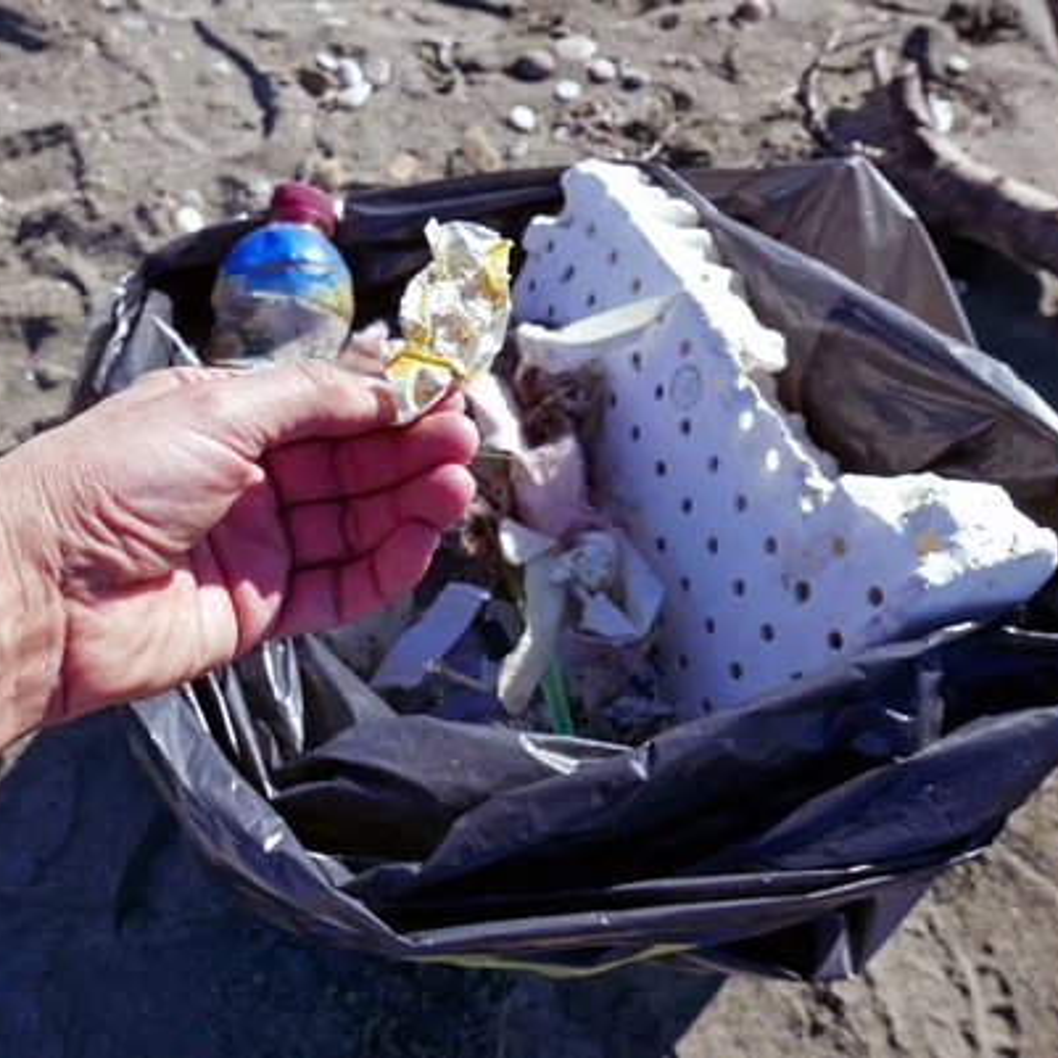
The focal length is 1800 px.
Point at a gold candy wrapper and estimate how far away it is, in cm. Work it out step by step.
Pixel: (449, 317)
Opposite edges: (410, 420), (484, 228)
Size in the image = √((484 - 410)² + (420 - 228)²) = 206 px
Physical size ≈ 7.1 cm
Distance = focal length · physical size / size in the image = 1800 · 7.1 / 206 = 62.0 cm
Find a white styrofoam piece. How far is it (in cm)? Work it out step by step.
Pixel: (745, 465)
Opposite edges: (534, 228), (893, 639)
Size in the image = √((893 - 534)² + (639 - 228)²) = 546 px
Physical size ≈ 23.0 cm
Distance = focal length · physical size / size in the image = 1800 · 23.0 / 546 = 75.8 cm
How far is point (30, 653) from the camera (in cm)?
65.0
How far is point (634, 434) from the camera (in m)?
0.815
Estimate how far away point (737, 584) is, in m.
0.754
